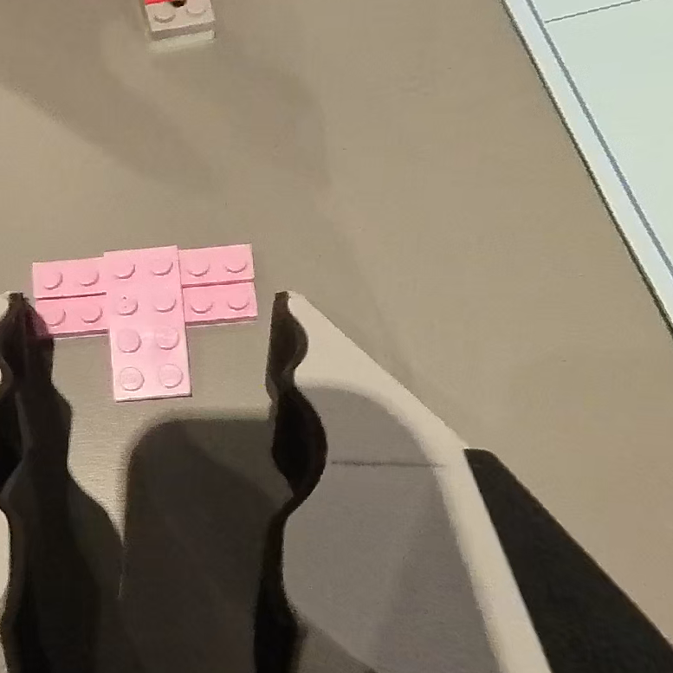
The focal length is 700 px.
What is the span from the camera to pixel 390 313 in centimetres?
16.3

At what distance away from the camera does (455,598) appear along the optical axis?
78 mm

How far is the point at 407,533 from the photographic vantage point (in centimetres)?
8.5

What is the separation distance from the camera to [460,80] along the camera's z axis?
0.615 ft

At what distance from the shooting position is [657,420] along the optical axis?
0.553ft

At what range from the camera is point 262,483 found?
144mm

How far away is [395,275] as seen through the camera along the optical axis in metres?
0.166

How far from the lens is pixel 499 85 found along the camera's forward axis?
7.44 inches
